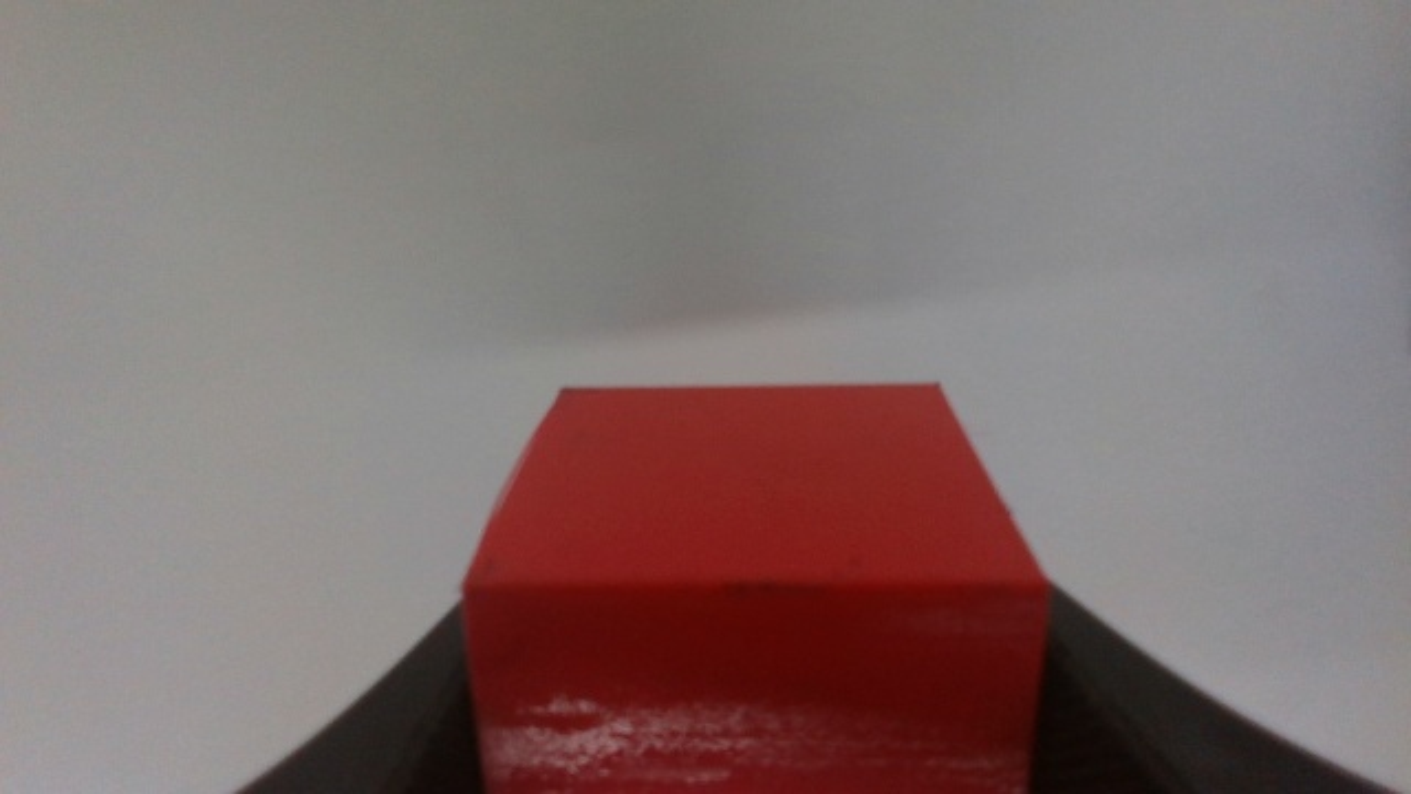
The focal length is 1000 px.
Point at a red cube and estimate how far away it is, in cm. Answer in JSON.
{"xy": [757, 587], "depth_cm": 9.0}
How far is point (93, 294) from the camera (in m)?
0.180
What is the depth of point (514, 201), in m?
0.175
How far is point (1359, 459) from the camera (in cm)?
18.5
